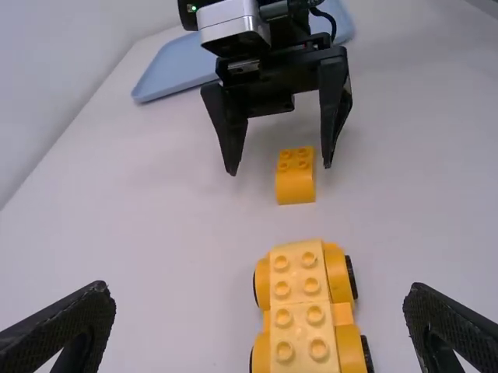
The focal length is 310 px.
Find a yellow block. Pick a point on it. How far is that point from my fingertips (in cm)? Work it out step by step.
Where the fingertips would meet: at (257, 299), depth: about 9.5 cm
Yellow block: at (294, 179), depth: about 24.8 cm
Forward = object depth - fingertip depth = 24.8 - 9.5 = 15.3 cm
Right of the fingertips: about 3.1 cm
Down from the fingertips: about -4.3 cm
Distance = sqrt(forward^2 + right^2 + down^2) = sqrt(15.3^2 + 3.1^2 + (-4.3)^2) = 16.2 cm
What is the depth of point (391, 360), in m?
0.16
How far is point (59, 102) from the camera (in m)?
0.57
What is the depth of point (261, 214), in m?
0.26
